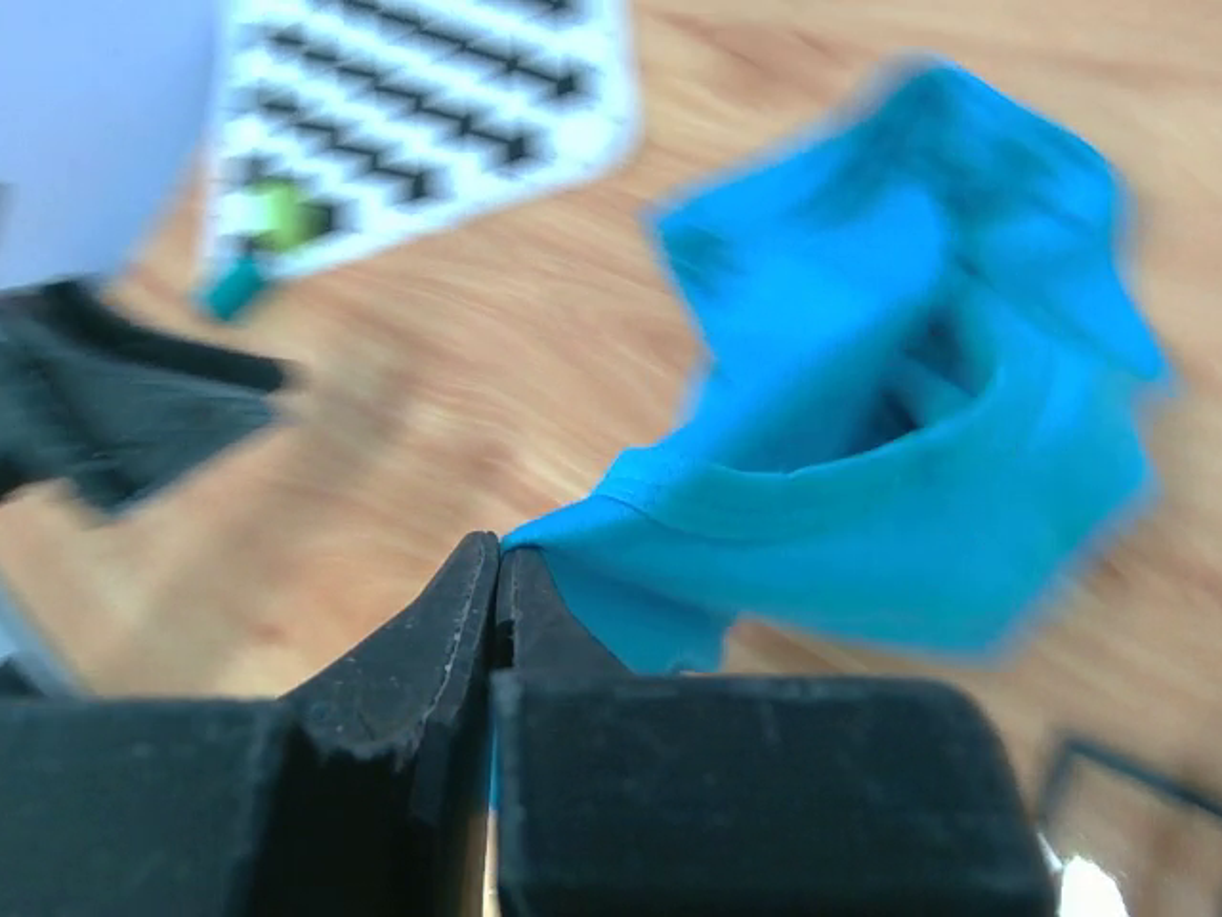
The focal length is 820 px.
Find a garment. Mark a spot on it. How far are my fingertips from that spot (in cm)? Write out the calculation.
Where the fingertips would meet: pixel (501, 553), depth ~ 14.9 cm
Garment: pixel (877, 218), depth ~ 39.0 cm
Ahead = object depth - fingertip depth = 39.0 - 14.9 = 24.1 cm
Right of the fingertips ~ 17.0 cm
Down from the fingertips ~ -13.0 cm
Straight-line distance = sqrt(ahead**2 + right**2 + down**2) = sqrt(24.1**2 + 17.0**2 + (-13.0)**2) = 32.2 cm
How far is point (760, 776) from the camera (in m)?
0.032
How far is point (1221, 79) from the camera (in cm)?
36.7
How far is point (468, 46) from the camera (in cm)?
58.5
